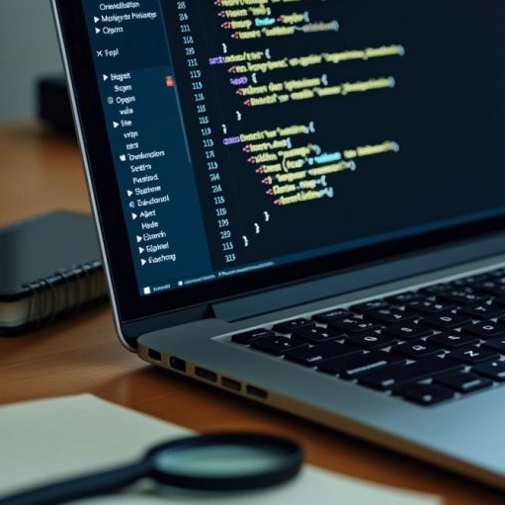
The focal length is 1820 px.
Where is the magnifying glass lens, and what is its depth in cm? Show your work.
Location: (221, 462)
Edges: (154, 462), (289, 460)
Size in pixels = sqrt((289 - 154)**2 + (462 - 460)**2) = 135 px
True size ~ 4.4 cm
Depth = focal length * true size / size in pixels = 1820 * 4.4 / 135 = 59.3 cm
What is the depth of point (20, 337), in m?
0.748
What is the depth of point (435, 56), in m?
0.834
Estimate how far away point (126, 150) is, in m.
0.718
